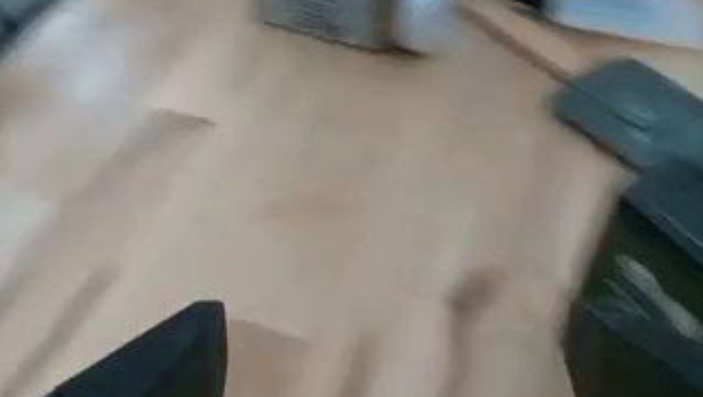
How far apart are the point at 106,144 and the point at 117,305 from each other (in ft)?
0.333

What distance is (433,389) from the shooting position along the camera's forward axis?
262 mm

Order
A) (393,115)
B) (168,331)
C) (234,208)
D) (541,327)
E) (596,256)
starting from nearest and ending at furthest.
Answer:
(168,331), (596,256), (541,327), (234,208), (393,115)

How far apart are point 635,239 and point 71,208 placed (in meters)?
0.240

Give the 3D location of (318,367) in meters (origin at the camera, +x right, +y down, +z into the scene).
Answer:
(-0.013, 0.063, 0.269)

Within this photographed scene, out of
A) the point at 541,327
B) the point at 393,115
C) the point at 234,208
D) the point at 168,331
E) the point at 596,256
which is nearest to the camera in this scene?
the point at 168,331

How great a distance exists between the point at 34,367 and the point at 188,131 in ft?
0.463

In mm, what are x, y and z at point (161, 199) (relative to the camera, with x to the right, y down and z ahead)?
(-87, 1, 330)

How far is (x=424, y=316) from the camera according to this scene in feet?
0.933

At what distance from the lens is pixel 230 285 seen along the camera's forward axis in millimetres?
296

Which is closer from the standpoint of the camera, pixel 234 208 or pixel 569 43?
pixel 234 208

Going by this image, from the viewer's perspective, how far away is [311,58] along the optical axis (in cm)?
40.4

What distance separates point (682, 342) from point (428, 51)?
1.067 ft

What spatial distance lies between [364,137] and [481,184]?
2.47 inches

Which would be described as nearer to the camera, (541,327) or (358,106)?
(541,327)

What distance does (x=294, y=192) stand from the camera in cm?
33.3

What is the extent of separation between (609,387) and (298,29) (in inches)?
13.19

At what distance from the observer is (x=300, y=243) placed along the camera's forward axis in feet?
1.021

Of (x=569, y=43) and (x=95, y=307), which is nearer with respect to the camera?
(x=95, y=307)

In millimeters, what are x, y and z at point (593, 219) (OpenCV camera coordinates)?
(106, 9, 318)

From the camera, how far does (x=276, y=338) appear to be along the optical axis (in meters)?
0.278

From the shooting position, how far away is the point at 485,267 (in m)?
0.301

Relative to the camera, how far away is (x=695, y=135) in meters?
0.347
